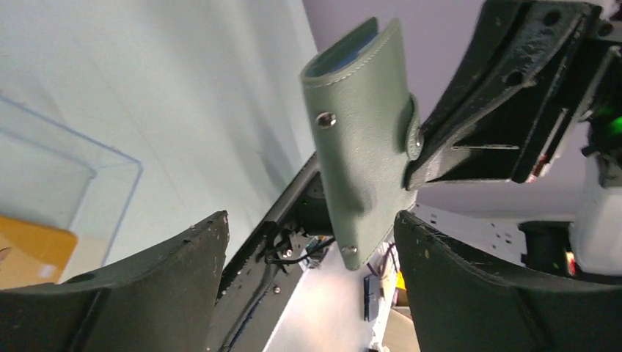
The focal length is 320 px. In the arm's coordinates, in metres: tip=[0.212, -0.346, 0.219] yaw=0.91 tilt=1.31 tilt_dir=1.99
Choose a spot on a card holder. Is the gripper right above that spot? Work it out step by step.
Card holder: pixel (361, 104)
Spot straight below the gripper: (309, 216)
Error right in the image: about -0.021 m (measured parallel to the ground, though from here the point appears right of the landing spot)
Error up in the image: about 0.041 m
Image right, in the arm's axes = (cos(yaw), sin(yaw)) = (cos(0.91), sin(0.91)) = (0.614, 0.790)
Image up, in the arm's axes = (-sin(yaw), cos(yaw)) = (-0.790, 0.614)
Move = error right * image right + error up * image up = -0.021 * (0.614, 0.790) + 0.041 * (-0.790, 0.614) = (-0.045, 0.009) m
New position = tip + move = (0.212, -0.346) + (-0.045, 0.009) = (0.167, -0.337) m
Length of the move = sqrt((-0.045)^2 + 0.009^2) = 0.046 m
Lined up (within 0.02 m)? 0.046 >= 0.02, so no
